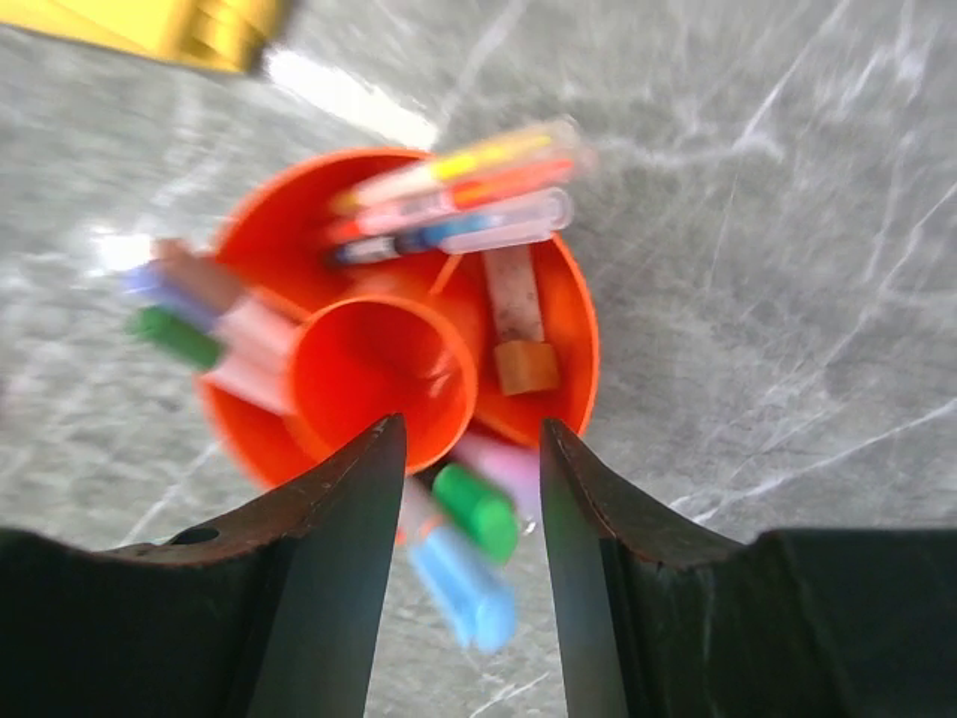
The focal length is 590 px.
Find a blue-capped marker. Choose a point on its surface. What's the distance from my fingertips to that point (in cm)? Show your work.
Where the fingertips would meet: at (468, 429), depth ~ 14.9 cm
Blue-capped marker: at (476, 602), depth ~ 17.8 cm
Forward = object depth - fingertip depth = 17.8 - 14.9 = 2.9 cm
Right of the fingertips ~ 0.1 cm
Down from the fingertips ~ 5.6 cm
Straight-line distance = sqrt(forward**2 + right**2 + down**2) = sqrt(2.9**2 + 0.1**2 + 5.6**2) = 6.3 cm
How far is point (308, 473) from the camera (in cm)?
10.3
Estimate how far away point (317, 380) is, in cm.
21.2
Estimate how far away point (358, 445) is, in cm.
11.8
